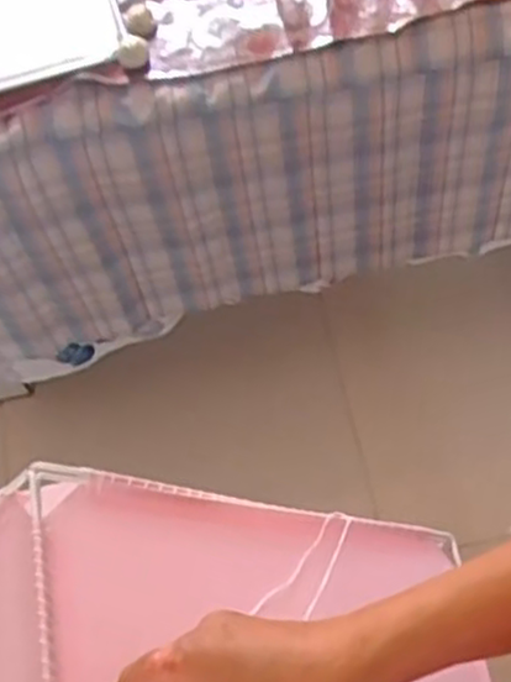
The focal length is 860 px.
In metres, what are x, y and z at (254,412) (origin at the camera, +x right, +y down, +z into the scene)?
(0.000, 0.166, 1.946)

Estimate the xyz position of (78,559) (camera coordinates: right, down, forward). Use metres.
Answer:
(-0.092, 0.114, 0.439)

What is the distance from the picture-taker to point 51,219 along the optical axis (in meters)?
1.102

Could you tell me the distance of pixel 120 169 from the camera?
3.526 feet

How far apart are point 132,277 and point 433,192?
0.422 meters

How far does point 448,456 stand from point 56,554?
5.546 ft

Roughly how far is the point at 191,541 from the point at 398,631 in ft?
0.552

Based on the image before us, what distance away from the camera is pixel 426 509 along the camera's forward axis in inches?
81.04

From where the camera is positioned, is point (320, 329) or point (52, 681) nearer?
point (52, 681)

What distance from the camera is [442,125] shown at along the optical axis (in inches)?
43.31

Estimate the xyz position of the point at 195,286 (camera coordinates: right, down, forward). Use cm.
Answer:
(-8.2, -7.1, 124.4)

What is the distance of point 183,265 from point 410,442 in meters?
0.980

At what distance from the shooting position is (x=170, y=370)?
1.871 metres

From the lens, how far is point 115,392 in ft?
6.155

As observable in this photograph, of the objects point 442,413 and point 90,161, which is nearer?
point 90,161

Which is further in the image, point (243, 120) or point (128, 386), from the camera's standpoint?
point (128, 386)

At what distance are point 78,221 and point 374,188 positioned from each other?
382mm

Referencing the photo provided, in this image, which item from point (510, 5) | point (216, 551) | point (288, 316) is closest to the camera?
point (216, 551)

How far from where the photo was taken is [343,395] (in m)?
1.947

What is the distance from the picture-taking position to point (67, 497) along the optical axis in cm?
45.7

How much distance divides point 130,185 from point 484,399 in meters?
1.142

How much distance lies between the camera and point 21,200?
1.087 metres

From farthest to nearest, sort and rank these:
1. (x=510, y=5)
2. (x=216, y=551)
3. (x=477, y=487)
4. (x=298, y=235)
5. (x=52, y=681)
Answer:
(x=477, y=487)
(x=298, y=235)
(x=510, y=5)
(x=216, y=551)
(x=52, y=681)
